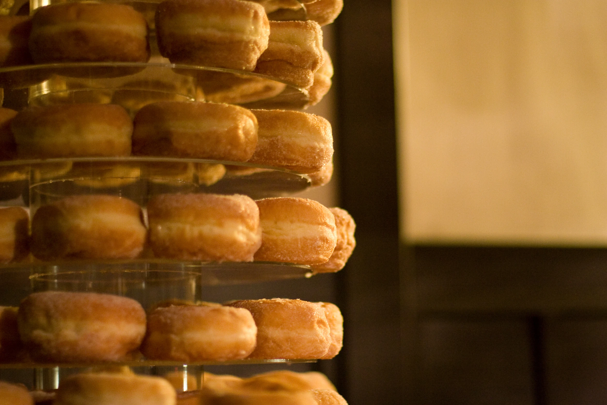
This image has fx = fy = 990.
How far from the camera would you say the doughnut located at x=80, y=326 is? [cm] Approx. 66.0 centimeters.
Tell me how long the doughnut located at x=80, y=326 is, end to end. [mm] Approx. 85 millimeters.
